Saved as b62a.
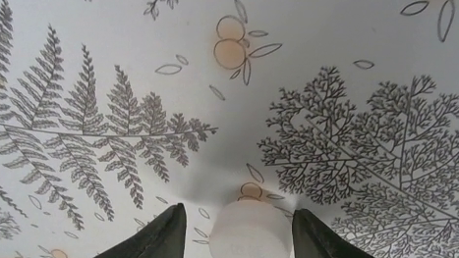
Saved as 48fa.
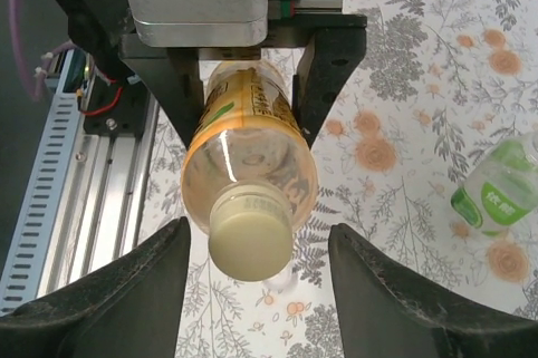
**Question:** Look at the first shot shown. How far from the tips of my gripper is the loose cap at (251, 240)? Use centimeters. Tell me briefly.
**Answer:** Measured from the fingertips, the loose cap at (251, 240) is 1.1 cm away.

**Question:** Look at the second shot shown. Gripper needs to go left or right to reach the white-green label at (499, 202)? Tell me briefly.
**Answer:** To center on the white-green label at (499, 202), the arm must translate right.

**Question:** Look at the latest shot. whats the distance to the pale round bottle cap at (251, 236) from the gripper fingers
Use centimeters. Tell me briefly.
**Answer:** The pale round bottle cap at (251, 236) sits 0.3 cm from the gripper's fingertips.

